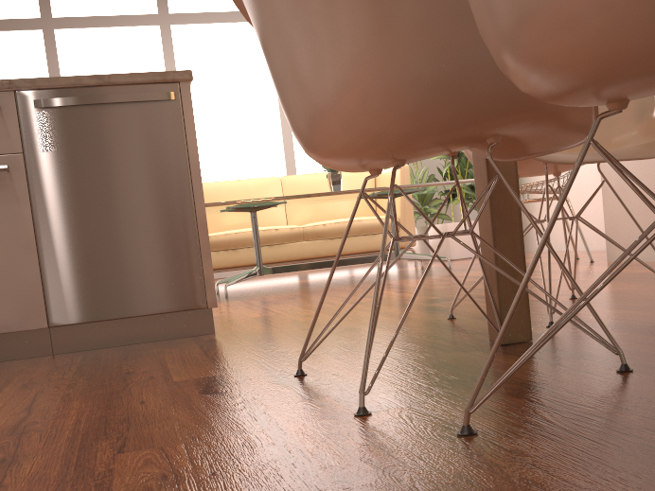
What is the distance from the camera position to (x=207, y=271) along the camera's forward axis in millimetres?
2900

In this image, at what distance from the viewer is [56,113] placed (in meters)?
2.79

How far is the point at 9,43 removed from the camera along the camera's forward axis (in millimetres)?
7641

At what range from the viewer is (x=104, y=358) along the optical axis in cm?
253

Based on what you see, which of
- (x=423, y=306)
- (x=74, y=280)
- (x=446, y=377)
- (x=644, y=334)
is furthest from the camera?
(x=423, y=306)

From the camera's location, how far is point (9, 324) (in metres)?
2.75

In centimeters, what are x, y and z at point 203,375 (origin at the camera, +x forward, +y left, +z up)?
(195, 29, -30)

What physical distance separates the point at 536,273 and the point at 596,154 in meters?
2.03

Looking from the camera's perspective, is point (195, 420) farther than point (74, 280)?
No

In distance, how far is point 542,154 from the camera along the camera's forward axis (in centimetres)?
170

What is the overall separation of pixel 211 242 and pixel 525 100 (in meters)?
4.87

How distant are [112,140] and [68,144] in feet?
0.45

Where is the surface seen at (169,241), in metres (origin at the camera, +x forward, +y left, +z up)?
(2.87, 0.53, 0.01)

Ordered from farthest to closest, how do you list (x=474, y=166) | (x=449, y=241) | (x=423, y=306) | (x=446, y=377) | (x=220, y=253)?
(x=449, y=241) > (x=220, y=253) > (x=423, y=306) > (x=474, y=166) > (x=446, y=377)

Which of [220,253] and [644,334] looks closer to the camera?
[644,334]

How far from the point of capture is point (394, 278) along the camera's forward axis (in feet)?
16.9

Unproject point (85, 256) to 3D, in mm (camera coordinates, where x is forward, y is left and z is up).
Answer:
(2804, 799, -40)

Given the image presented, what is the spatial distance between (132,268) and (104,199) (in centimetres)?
24

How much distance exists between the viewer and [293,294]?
4629 millimetres

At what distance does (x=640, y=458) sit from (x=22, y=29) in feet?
25.2

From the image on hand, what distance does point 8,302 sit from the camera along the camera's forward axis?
9.03ft

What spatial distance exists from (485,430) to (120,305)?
75.8 inches

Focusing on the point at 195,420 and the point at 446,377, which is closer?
the point at 195,420
